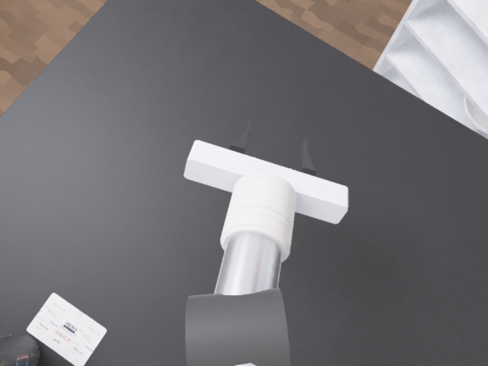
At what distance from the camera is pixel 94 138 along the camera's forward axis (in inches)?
23.22

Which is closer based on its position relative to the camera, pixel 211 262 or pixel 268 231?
pixel 268 231

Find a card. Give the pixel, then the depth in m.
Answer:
(66,330), 0.523 m

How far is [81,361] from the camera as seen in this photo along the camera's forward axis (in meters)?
0.51

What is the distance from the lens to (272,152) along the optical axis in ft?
1.92

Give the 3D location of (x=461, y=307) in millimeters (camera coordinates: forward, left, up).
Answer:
(532, -275, -158)

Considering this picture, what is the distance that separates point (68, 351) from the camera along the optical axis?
1.695 feet

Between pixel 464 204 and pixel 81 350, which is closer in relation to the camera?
pixel 81 350

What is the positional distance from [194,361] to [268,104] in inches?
16.57

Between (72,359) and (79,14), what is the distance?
1.27m

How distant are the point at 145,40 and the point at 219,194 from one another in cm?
26.4

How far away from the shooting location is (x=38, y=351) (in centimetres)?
51.2

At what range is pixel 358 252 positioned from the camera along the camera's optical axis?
55.0 centimetres

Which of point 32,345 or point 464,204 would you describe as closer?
point 32,345

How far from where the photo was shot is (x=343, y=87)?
611mm

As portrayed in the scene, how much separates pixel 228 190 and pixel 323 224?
22.6 centimetres

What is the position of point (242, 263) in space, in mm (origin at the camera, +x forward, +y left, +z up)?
(293, 1, -56)

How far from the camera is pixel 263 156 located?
0.58m
